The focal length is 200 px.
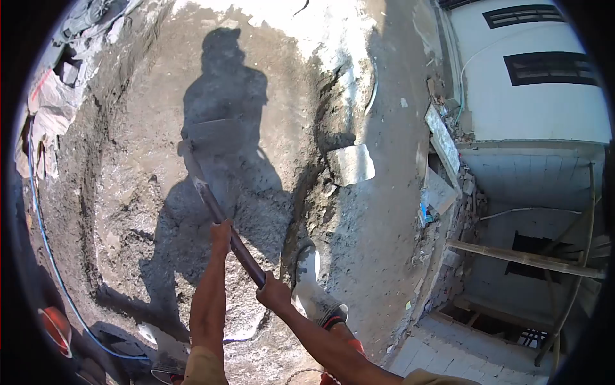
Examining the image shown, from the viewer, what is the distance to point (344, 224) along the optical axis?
0.859 m

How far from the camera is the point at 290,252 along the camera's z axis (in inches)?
30.30

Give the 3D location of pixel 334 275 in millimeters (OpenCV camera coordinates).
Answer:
(109, 467, 1019)

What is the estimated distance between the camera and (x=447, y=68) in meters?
1.478

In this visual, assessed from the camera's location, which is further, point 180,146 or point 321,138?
point 321,138

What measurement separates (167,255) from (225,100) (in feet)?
2.218

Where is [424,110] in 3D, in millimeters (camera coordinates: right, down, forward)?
(882, -651, 1327)

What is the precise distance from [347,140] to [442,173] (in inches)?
51.27

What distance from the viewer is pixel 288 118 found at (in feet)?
2.802

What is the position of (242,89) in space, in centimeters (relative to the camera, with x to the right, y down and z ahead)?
(-31.3, -43.5, 72.9)

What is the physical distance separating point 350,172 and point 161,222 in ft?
2.658

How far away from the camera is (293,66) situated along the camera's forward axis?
810 millimetres

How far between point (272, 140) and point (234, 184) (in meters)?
0.252

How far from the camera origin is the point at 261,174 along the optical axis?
84.0 centimetres

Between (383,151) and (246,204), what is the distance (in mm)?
844

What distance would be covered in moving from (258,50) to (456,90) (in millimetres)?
1899

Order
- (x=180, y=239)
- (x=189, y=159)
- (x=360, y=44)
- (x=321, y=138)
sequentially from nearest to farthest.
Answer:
(x=189, y=159) < (x=180, y=239) < (x=321, y=138) < (x=360, y=44)

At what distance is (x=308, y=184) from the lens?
2.817ft

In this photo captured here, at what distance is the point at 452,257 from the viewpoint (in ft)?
5.987

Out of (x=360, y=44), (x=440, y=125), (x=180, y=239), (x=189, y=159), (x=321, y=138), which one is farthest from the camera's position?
(x=440, y=125)

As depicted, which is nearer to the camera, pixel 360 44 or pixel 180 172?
pixel 180 172

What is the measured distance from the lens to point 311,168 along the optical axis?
2.873 feet
